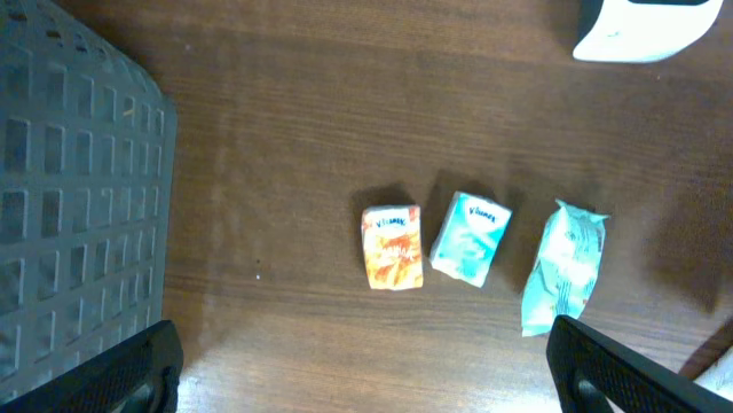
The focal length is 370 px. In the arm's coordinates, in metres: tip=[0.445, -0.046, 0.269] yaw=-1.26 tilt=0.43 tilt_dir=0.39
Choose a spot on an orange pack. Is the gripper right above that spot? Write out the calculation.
Orange pack: at (391, 223)
Where the gripper would land: (377, 237)
Error right in the image ≈ 0.012 m
Error up in the image ≈ 0.014 m
Image right, in the arm's axes = (cos(yaw), sin(yaw)) = (cos(-1.26), sin(-1.26)) = (0.306, -0.952)
Image up, in the arm's axes = (-sin(yaw), cos(yaw)) = (0.952, 0.306)
Move = error right × image right + error up × image up = 0.012 × (0.306, -0.952) + 0.014 × (0.952, 0.306) = (0.017, -0.007) m
Target = tip + move = (0.445, -0.046) + (0.017, -0.007) = (0.462, -0.053) m
Distance to move = √(0.017² + (-0.007)²) = 0.018 m
Lined up (within 0.02 m)? 0.018 < 0.02, so yes
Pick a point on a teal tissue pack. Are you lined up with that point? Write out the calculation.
Teal tissue pack: at (477, 218)
Where the gripper would land: (377, 237)
Error right in the image ≈ 0.090 m
Error up in the image ≈ 0.019 m
Image right, in the arm's axes = (cos(yaw), sin(yaw)) = (cos(-1.26), sin(-1.26)) = (0.306, -0.952)
Image up, in the arm's axes = (-sin(yaw), cos(yaw)) = (0.952, 0.306)
Move = error right × image right + error up × image up = 0.090 × (0.306, -0.952) + 0.019 × (0.952, 0.306) = (0.046, -0.080) m
Target = tip + move = (0.445, -0.046) + (0.046, -0.080) = (0.491, -0.126) m
Distance to move = √(0.046² + (-0.080)²) = 0.092 m
Lined up (within 0.02 m)? 0.092 ≥ 0.02, so no
